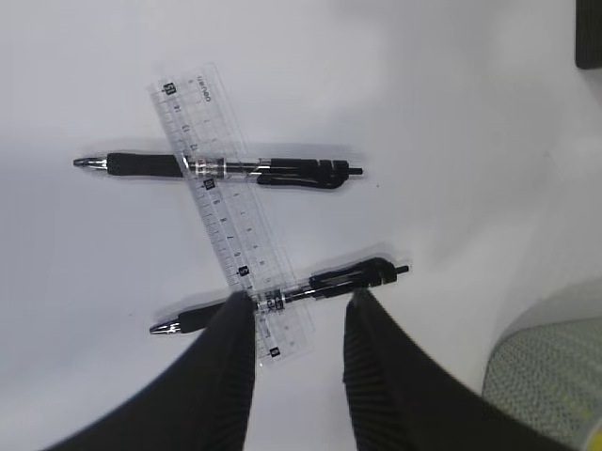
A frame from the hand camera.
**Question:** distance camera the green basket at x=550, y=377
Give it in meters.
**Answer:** about 0.236 m

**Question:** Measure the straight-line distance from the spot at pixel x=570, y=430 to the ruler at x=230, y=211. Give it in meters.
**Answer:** about 0.190 m

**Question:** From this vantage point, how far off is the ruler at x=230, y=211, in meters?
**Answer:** about 0.248 m

